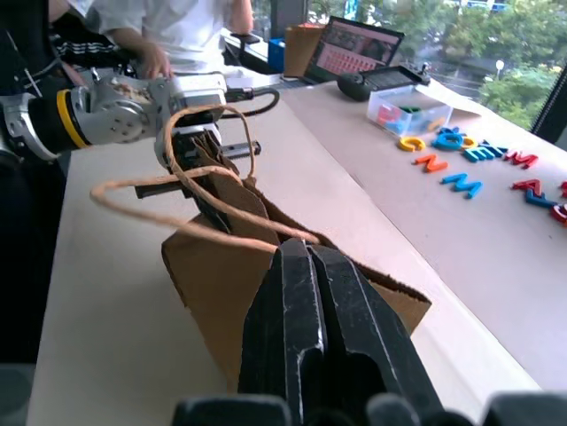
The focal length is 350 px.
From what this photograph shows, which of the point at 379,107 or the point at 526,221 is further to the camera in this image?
the point at 379,107

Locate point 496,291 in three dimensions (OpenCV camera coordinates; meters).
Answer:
(0.218, 0.076, 0.344)

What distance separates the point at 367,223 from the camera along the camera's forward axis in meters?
0.413

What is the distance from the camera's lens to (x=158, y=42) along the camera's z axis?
3.583 feet

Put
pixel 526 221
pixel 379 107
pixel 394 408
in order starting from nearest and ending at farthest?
pixel 394 408, pixel 526 221, pixel 379 107

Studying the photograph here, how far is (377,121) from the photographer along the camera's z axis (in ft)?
2.055

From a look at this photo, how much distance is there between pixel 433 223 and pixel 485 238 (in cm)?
6.1

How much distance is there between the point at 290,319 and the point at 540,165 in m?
0.655

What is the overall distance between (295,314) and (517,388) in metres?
0.296

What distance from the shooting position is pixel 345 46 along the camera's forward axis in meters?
1.046

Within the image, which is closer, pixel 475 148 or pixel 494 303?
pixel 494 303

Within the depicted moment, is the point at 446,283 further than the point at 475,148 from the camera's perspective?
No

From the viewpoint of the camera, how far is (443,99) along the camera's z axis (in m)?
0.728

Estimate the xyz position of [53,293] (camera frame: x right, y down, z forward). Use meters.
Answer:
(-0.206, 0.072, 0.319)

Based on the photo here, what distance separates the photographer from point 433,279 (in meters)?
0.348

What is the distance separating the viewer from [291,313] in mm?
63

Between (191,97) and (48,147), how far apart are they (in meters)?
0.160

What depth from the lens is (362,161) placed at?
20.54 inches

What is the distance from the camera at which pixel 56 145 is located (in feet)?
1.117

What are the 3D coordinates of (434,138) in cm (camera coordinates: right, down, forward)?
(27.4, -13.3, 60.7)

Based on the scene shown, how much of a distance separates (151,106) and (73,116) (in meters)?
0.073

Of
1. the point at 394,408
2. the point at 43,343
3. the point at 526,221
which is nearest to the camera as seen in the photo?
the point at 394,408

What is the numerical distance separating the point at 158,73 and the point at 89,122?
77.7 cm
